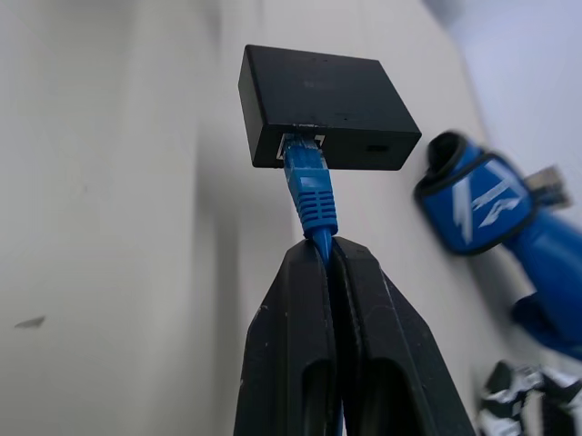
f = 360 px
The actual distance between the spot at pixel column 205, row 22 and the spot at pixel column 322, row 104 is close to 0.14 metres.
From where the picture was taken, the spot at pixel column 322, row 104 is about 0.12 metres away.
The camera is separated from the spot at pixel column 346, row 60 by 0.14 metres.
